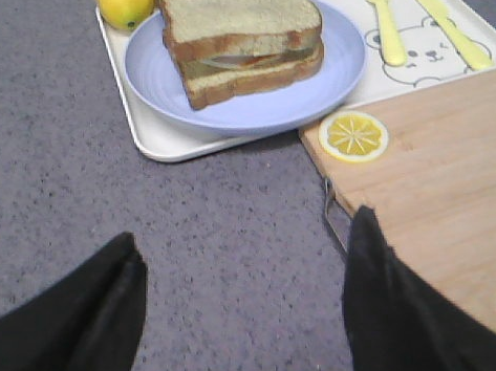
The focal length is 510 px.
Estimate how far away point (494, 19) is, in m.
0.56
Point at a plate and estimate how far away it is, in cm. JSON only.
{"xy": [268, 112], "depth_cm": 45.5}
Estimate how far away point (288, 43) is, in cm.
44.7
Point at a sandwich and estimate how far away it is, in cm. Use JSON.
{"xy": [234, 43], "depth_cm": 43.1}
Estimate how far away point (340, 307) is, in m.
0.35
